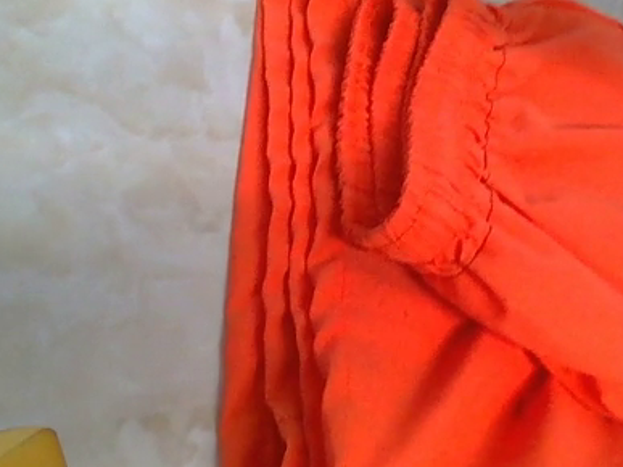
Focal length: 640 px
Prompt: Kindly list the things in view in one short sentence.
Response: An orange-red folded fabric item, a pale marbled surface and part of a yellow object are in view.

Prompt: Is the robot's tool lined up with the point at (427, 166), allowing 1.4 centimetres of error?
Response: No.

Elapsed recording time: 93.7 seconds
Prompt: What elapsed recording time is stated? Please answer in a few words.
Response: 93.7 seconds

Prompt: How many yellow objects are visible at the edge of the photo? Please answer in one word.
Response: One

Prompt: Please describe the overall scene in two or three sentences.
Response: A bright orange-red fabric item, apparently a garment, lies folded on a pale surface with a marbled pattern. The fabric has stitched pleats or folds and a gathered, elastic-looking edge. Part of a yellow object is visible in the lower left corner.

